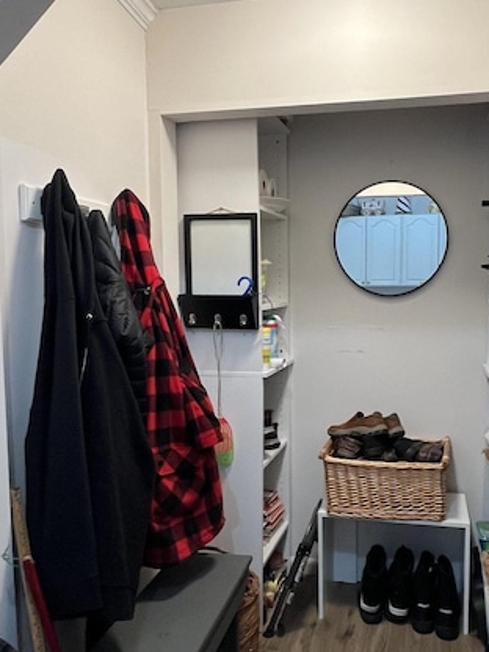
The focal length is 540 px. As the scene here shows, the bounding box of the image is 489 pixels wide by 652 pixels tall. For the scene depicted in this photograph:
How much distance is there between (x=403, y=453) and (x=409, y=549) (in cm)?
62

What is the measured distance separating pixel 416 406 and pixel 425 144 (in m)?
1.19

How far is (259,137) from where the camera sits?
2388mm

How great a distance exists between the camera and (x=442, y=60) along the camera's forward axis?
1.76 meters

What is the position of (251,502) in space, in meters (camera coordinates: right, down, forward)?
(0.05, 0.72, 2.21)

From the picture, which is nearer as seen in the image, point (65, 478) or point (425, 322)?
point (65, 478)

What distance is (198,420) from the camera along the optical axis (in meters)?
1.77

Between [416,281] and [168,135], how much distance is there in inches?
48.1

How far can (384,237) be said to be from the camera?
2389mm

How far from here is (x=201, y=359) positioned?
226 centimetres

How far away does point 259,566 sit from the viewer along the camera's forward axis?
2.22 m

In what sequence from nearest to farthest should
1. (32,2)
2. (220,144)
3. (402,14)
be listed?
(32,2) < (402,14) < (220,144)

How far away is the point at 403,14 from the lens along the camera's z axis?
5.90 ft

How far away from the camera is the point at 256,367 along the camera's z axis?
2184mm

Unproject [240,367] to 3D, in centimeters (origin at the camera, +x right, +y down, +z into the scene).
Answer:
(1, 17, 221)

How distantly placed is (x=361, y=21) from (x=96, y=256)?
1.24 metres

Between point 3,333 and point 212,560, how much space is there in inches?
40.6

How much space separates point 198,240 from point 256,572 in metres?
1.38

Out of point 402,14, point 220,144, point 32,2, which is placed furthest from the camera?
point 220,144

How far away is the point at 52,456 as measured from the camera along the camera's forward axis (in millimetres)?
1369

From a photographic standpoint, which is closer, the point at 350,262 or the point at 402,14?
the point at 402,14

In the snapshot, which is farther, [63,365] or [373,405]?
[373,405]

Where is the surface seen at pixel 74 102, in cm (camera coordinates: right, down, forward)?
(-50, -68, 172)
